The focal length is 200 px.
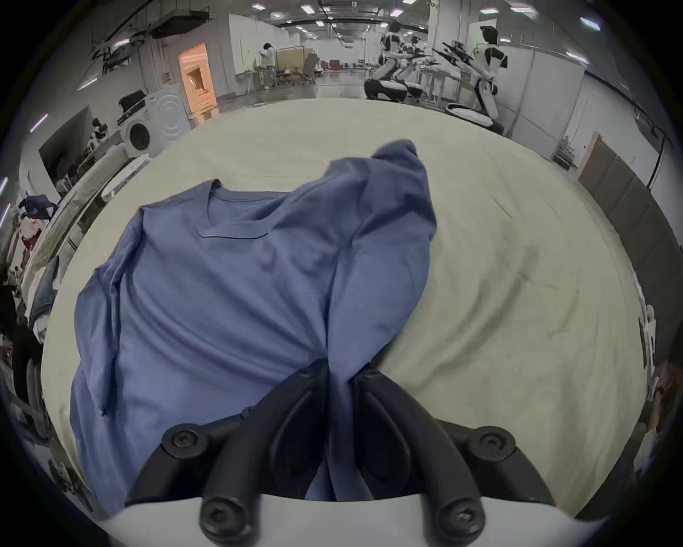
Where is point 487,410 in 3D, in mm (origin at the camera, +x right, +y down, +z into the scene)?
(95, 88, 89)

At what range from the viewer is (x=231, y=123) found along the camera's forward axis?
45.3cm

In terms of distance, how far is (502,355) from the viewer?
0.113 meters

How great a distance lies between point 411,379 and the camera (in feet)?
0.359

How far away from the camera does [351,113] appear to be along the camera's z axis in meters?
0.427

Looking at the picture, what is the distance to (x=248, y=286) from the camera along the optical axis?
121 millimetres

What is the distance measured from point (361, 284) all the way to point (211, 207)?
0.573 ft

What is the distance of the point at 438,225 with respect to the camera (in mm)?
187

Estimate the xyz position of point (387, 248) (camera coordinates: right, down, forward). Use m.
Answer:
(0.029, -0.017, 0.127)

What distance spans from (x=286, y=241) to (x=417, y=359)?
4.59 inches

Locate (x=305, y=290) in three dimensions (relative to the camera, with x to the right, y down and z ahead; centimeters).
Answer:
(-2.1, 0.9, 11.7)

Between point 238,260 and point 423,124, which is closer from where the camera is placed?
point 238,260

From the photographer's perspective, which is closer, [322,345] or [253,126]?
[322,345]

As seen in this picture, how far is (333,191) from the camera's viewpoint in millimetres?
134

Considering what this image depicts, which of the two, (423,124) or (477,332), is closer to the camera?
(477,332)

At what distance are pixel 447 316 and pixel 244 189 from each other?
25.7cm

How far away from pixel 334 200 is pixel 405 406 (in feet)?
0.418

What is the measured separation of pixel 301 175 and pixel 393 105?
0.598m

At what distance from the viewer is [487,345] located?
118 millimetres

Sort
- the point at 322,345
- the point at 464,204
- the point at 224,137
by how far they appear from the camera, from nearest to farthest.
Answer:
the point at 322,345
the point at 464,204
the point at 224,137

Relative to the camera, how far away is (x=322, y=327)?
4.15 inches

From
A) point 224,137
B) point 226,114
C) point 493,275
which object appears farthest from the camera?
point 226,114

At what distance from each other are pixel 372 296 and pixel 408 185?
0.268 ft
